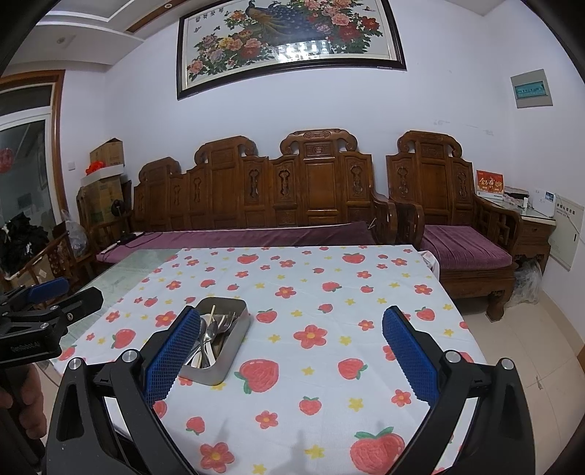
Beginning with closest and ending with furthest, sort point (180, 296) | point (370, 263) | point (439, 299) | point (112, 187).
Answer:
point (439, 299) → point (180, 296) → point (370, 263) → point (112, 187)

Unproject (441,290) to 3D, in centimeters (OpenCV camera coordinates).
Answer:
(41.8, 12.3, 52.0)

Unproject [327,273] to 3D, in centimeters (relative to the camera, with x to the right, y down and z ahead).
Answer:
(11.0, 8.3, 68.3)

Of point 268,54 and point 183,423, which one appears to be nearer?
point 183,423

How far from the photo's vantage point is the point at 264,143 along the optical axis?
148.8 centimetres

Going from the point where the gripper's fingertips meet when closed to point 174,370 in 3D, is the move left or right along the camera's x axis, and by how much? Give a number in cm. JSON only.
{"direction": "left", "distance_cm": 5.1}

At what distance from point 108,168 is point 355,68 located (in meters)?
2.243

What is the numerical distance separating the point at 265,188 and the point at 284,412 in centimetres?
141.8

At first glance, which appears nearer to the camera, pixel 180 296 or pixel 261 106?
pixel 180 296

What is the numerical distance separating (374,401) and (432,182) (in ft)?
4.837

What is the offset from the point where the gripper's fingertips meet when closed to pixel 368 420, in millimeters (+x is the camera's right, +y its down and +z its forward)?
(117, 228, 122)

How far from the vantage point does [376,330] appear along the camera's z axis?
43.5cm

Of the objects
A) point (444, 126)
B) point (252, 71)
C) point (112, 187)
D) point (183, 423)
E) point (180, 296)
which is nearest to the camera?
point (183, 423)

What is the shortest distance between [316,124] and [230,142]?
2.073 feet

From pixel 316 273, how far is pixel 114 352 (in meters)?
0.622

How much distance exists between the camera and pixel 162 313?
53.7 centimetres

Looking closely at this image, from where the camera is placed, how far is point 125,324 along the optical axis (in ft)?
1.586

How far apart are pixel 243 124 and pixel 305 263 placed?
1.251 metres

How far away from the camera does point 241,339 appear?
0.437 metres

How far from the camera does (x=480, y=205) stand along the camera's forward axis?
1114 mm

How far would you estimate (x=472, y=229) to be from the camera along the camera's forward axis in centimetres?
114.9

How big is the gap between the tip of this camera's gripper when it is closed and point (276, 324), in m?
0.391

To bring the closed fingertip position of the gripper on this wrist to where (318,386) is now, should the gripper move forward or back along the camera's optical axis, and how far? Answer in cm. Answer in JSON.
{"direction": "forward", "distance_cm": 20.0}

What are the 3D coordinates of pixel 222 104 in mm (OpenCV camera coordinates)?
(-528, -1092, 1424)

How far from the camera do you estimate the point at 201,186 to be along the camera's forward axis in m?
1.623

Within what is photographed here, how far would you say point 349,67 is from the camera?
1.169 m
